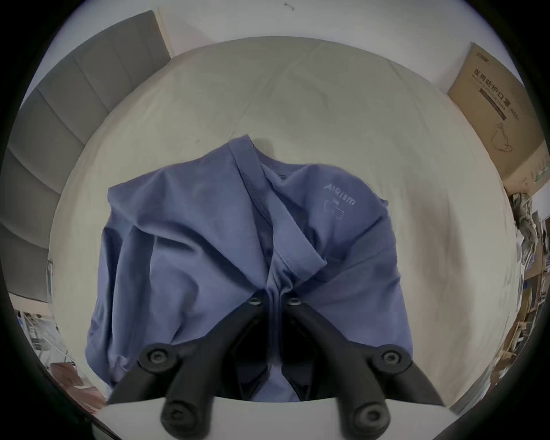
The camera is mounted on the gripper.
### Is the surface at 198,292 or is the surface at 196,92 the farther one from the camera?
the surface at 196,92

### Depth difference? the surface at 406,174 vs. the surface at 183,269.
0.021 m

### Depth estimate for the surface at 140,242, please.
0.125 m

### Distance of the surface at 222,285 from the lens?
0.117 m

